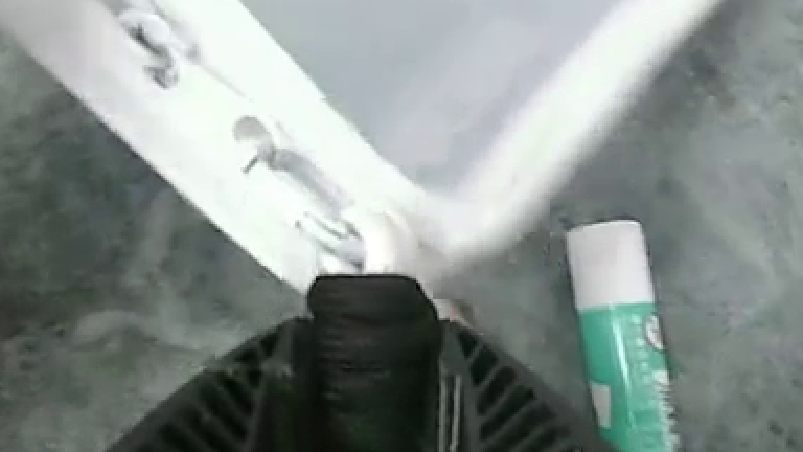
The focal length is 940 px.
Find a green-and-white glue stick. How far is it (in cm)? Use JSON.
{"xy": [636, 375], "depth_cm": 23.2}
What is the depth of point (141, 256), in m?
0.24
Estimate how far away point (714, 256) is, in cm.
26.2
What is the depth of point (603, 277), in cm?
23.7
